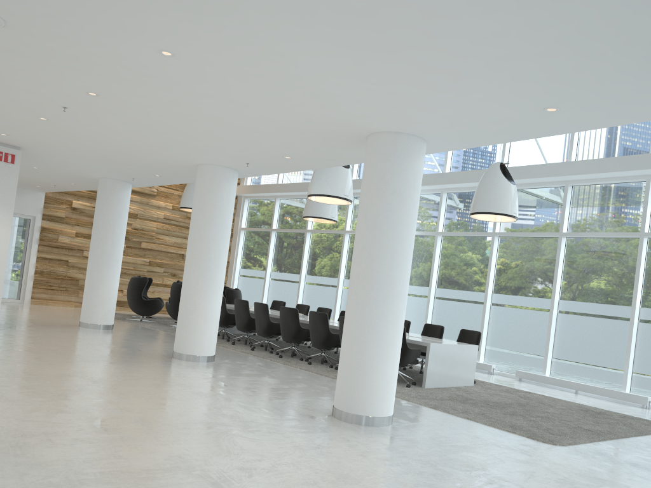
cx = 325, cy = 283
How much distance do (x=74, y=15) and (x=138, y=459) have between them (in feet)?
10.6

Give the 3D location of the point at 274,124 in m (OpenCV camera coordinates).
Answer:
(-0.56, -1.75, 6.22)

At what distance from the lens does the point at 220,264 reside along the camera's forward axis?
352 inches

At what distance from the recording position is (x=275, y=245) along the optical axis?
18.5m

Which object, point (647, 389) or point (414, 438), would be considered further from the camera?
point (647, 389)

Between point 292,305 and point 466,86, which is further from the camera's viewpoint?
point 292,305

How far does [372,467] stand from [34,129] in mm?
6799

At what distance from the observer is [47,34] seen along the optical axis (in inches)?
178

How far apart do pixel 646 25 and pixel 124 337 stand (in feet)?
31.8

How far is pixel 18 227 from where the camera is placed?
15.2m

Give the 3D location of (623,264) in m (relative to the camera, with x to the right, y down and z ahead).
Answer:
(5.77, -0.37, 10.90)

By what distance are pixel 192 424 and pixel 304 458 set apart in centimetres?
121

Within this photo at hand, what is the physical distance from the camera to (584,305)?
11.4 meters

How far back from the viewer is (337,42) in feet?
13.1

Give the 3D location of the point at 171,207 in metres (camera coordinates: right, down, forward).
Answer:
(-4.91, -2.41, 17.97)

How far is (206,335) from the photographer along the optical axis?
885 centimetres

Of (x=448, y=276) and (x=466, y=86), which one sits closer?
(x=466, y=86)

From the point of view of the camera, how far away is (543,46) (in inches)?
145

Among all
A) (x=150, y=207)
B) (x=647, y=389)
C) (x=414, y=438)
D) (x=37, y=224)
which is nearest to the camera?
(x=414, y=438)

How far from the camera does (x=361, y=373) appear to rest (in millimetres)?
5905

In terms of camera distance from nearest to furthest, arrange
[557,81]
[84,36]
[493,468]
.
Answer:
[557,81], [84,36], [493,468]

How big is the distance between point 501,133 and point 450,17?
7.52ft

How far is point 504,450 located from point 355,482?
2208mm
